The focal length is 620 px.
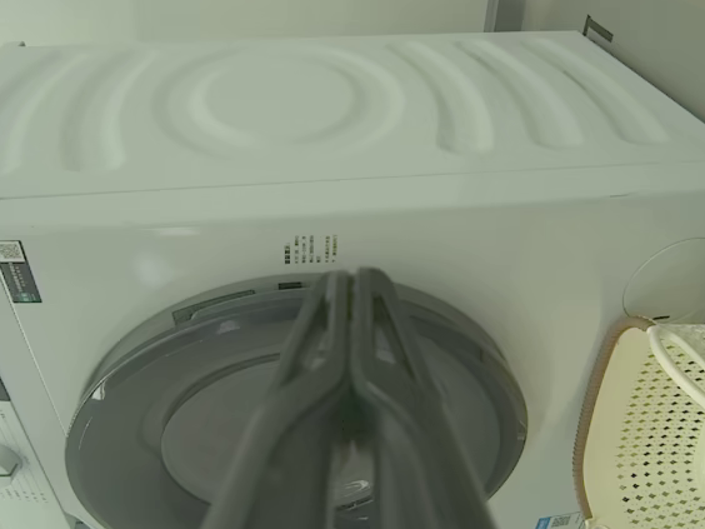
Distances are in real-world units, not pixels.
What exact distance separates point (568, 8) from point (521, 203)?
1.976ft

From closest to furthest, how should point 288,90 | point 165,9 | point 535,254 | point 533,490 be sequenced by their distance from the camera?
point 535,254 < point 288,90 < point 533,490 < point 165,9

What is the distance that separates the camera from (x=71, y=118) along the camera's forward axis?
580 millimetres

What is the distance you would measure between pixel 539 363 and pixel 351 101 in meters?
0.327

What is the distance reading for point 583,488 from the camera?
700 mm

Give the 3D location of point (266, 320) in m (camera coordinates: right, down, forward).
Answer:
(-0.070, 0.046, 0.514)

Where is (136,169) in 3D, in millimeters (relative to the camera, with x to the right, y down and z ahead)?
(-183, -81, 519)

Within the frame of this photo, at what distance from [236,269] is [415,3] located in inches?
27.19

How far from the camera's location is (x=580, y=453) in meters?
0.699

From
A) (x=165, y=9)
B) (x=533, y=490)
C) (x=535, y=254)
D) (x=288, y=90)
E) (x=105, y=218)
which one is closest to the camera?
(x=105, y=218)

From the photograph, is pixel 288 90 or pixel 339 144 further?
pixel 288 90

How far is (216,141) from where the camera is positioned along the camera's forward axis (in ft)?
1.835

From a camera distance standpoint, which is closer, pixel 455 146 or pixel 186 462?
pixel 455 146

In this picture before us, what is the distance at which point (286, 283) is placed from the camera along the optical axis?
1.734 feet

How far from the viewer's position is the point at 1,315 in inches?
20.64

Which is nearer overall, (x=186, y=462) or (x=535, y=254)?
(x=535, y=254)

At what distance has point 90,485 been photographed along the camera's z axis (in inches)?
24.67

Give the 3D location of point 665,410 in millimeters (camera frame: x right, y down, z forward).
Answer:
(331, 154, 661)

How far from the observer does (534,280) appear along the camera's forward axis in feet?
1.826

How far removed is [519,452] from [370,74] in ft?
1.437

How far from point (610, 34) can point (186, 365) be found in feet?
2.319

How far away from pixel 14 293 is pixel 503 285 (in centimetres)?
41.5

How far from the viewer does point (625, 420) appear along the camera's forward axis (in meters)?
0.667
